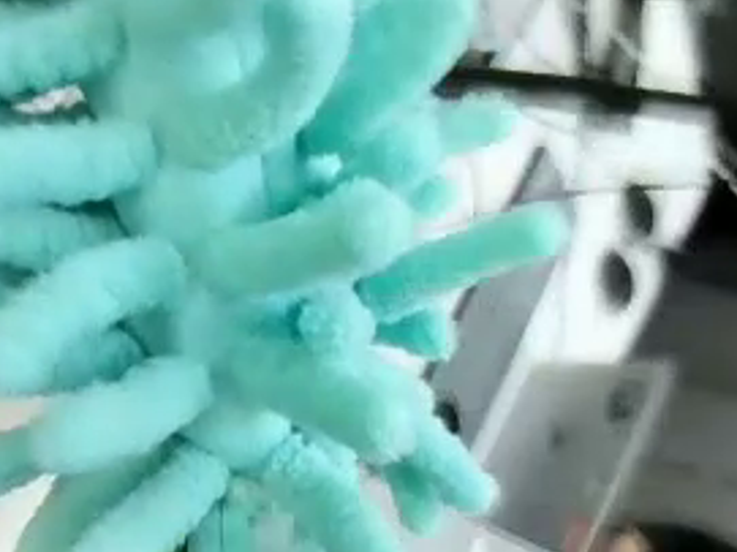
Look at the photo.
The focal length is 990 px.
(1) distance from camera to the spot at pixel (558, 482) (centimetres)? Digits only.
Solution: 102.7
(2) distance from camera to the spot at pixel (36, 341) (centimetres)? Digits only.
Solution: 9.4
(3) distance from camera to the spot at pixel (82, 39) (centimetres)? Digits only.
Solution: 9.5
(4) distance from camera to the spot at pixel (722, 107) (centimetres)? Digits only.
Solution: 53.4
(5) distance from camera to the spot at pixel (246, 267) (centimetres)? Digits only.
Solution: 10.2
